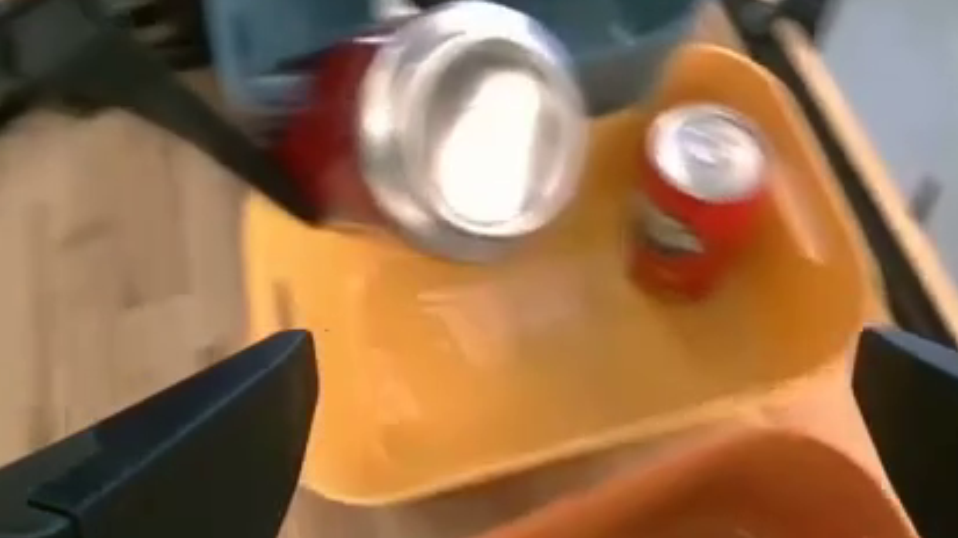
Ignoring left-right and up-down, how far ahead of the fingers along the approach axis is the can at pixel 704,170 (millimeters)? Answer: 245
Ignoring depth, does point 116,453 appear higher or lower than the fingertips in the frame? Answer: lower
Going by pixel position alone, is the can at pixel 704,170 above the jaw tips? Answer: yes
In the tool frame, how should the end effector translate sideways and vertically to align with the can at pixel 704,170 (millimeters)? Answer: right by 72, down by 42
